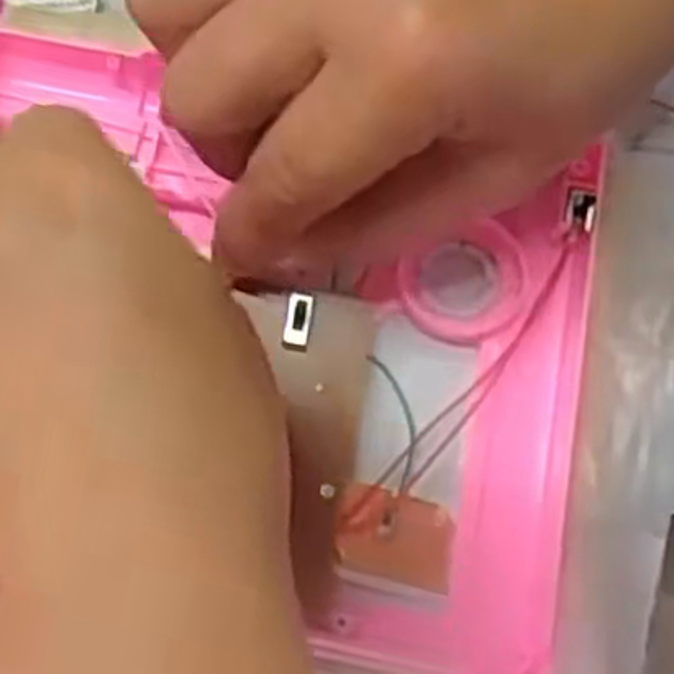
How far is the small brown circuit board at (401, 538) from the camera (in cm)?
27.1
